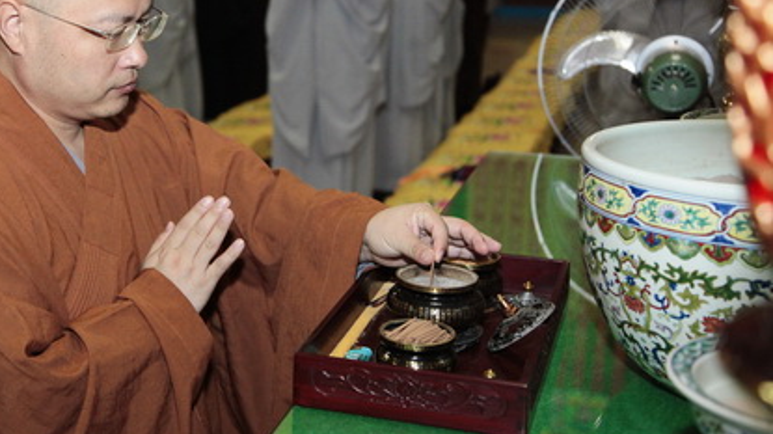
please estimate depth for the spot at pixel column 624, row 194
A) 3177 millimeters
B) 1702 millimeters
B
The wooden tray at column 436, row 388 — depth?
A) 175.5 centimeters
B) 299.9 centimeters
A
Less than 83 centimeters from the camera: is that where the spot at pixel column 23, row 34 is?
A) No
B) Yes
A
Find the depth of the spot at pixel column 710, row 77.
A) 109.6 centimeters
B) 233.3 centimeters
B
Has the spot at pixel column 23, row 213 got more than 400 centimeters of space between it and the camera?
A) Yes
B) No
B
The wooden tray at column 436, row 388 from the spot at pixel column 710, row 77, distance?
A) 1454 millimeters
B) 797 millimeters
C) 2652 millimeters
B
